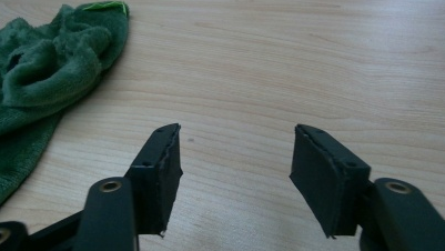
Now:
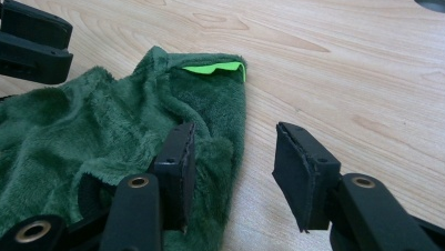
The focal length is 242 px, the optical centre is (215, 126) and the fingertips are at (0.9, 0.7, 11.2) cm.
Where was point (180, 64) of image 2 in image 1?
[79, 8]
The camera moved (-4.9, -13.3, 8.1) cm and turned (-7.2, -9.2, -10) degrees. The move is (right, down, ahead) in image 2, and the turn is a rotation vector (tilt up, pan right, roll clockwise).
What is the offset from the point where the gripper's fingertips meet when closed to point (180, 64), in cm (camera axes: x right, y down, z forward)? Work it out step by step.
Same point in image 1: (79, 8)
Lens distortion: small
Corrected for the turn = (79, 8) rotated by (7.2, 9.2, 10) degrees = (143, -42)
Disparity in y = -42 - 64 = -106 px
Pixels from centre = -42 - 126 = -168 px
Depth = (focal length * move down - pixels from centre * move ahead) / disparity = (242 * (-13.3) - (-168) * 8.1) / (-106) = (-3218.6 - (-1360.8)) / (-106) = -1857.8 / (-106) = 17.5 cm
Right of the camera = (x - centre x) * depth / focal length = (180 - 215) * 17.5 / 242 = -2.5 cm
Down from the camera = (y - centre y) * depth / focal length = (64 - 126) * 17.5 / 242 = -4.5 cm
From the fingertips = (right, down, depth) - fingertips = (-2.5, -4.5, 17.5) - (0.9, 0.7, 11.2) = (-3.4, -5.2, 6.3) cm
Would the fingertips close on that exact spot? no
